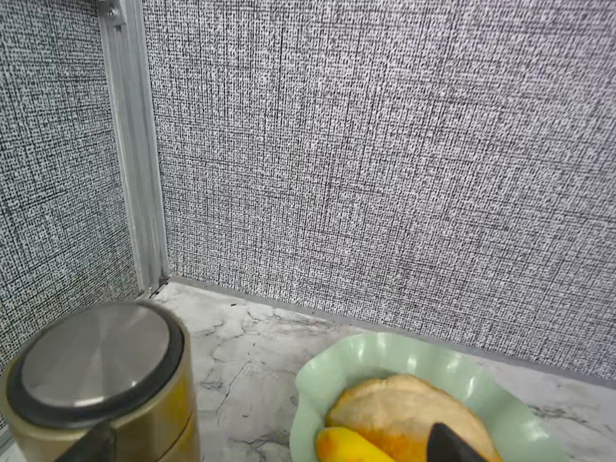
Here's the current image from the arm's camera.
between the gold thermos near (104,361) and the surface at (198,297) which is further from camera
(A) the gold thermos near (104,361)
(B) the surface at (198,297)
B
Give me the range from the camera to the surface at (125,245).
(A) 2477 mm
(B) 1435 mm
(C) 482 mm
(D) 832 mm
C
how far between the gold thermos near (104,361) and the surface at (595,101)
(A) 494 mm
(B) 244 mm
(C) 1000 mm
A
Would the surface at (60,386) be more than 200 mm from the camera in this shot?
(A) No
(B) Yes
A
